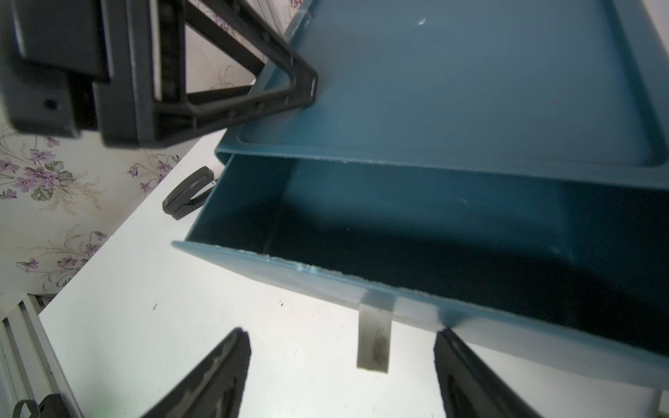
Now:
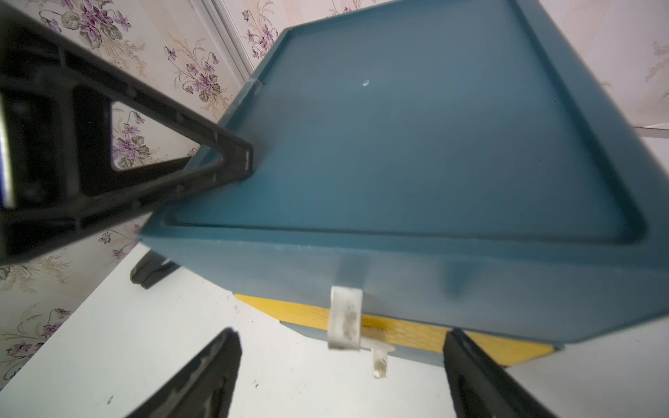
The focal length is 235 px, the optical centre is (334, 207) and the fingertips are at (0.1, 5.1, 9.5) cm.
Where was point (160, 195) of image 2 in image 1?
[247, 110]
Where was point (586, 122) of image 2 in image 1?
[638, 71]
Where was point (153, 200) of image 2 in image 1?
[243, 113]
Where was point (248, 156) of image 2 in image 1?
[314, 84]
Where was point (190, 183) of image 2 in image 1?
[267, 103]
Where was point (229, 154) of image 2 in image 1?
[299, 79]
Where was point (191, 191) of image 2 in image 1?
[268, 110]
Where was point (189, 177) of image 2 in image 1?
[268, 96]
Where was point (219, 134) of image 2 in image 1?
[294, 59]
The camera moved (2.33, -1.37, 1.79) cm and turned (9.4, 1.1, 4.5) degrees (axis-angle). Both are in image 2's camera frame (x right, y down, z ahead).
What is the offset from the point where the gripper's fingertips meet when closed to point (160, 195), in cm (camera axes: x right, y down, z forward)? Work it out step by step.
Match in image 1: (247, 110)
Lens distortion: small
With the camera's turn undone = (247, 110) rotated by (-9.4, -1.1, -4.5) degrees = (241, 159)
Parallax in x = 241 - 160 = 81 px
Pixels from centre = 241 - 334 = -93 px
Depth = (focal length * move right - pixels from centre * move ahead) / parallax = (235 * 2.33 - (-93) * 1.79) / 81 = (547.55 - (-166.47)) / 81 = 714.02 / 81 = 8.8 cm
Right of the camera = (x - centre x) * depth / focal length = (160 - 334) * 8.8 / 235 = -6.5 cm
Down from the camera = (y - centre y) * depth / focal length = (195 - 207) * 8.8 / 235 = -0.4 cm
Offset = (right, down, depth) - fingertips = (-6.5, -0.4, 8.8) - (0.1, 5.1, 9.5) = (-6.6, -5.5, -0.7) cm
Would closing now pinch that exact spot? no
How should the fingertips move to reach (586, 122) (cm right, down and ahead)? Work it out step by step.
Match in image 1: (638, 71)
Lens distortion: small, but non-square pixels can throw off triangulation
Estimated depth ~ 7.9 cm
Right of the camera ~ 8.5 cm
Down from the camera ~ -2.7 cm
Offset = (right, down, depth) - fingertips = (8.5, -2.7, 7.9) - (0.1, 5.1, 9.5) = (8.4, -7.8, -1.6) cm
Would closing now pinch that exact spot? no
